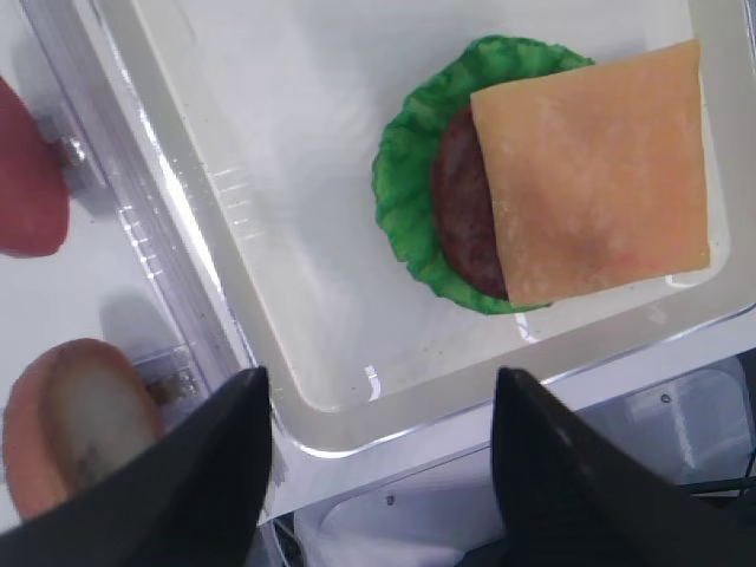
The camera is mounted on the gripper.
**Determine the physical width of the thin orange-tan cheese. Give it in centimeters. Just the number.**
7.9

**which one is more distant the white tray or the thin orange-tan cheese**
white tray

